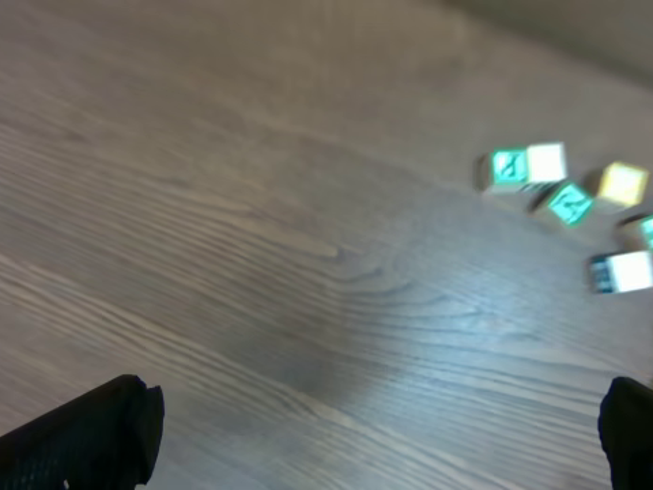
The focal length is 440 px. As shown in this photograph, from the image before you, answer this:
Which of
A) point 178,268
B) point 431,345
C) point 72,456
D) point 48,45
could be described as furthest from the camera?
point 48,45

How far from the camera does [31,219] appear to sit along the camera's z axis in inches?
16.12

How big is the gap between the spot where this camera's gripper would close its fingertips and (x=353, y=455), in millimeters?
297

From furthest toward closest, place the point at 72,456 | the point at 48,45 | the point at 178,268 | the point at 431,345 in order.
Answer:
the point at 48,45 → the point at 178,268 → the point at 431,345 → the point at 72,456

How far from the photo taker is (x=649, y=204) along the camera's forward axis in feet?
1.21

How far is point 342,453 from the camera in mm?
359

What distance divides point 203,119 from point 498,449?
1.257 feet

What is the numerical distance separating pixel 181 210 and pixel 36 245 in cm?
13.0

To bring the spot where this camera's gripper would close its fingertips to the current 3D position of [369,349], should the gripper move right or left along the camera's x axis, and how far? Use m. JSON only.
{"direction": "right", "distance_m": 0.029}

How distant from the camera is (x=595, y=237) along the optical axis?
14.47 inches

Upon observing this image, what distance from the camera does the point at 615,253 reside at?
0.36 meters

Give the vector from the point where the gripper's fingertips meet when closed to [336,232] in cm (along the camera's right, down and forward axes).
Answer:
(0.2, -4.5, 29.1)

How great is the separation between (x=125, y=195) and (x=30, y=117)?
11.9 centimetres

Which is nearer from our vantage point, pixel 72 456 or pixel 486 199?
pixel 72 456

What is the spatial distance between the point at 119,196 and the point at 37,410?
190 millimetres

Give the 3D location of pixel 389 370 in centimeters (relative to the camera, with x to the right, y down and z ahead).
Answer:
(5.3, 10.5, 36.5)

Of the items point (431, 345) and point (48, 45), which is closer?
point (431, 345)

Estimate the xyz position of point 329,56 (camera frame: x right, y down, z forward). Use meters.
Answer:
(0.004, -0.175, 0.411)

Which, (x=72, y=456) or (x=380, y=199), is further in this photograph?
(x=380, y=199)

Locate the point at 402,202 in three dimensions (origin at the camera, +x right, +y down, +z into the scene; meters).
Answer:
(0.067, -0.038, 0.385)

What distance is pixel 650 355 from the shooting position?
349 millimetres

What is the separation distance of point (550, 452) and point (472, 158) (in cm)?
25.6

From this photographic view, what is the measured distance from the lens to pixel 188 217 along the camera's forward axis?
1.306 feet

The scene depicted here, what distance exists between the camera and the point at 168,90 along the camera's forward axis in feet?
1.37

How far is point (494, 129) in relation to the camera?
0.39 metres

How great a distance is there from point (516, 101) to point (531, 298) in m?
0.18

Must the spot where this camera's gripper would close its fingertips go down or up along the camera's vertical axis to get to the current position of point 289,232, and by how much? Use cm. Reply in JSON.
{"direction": "up", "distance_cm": 4.5}
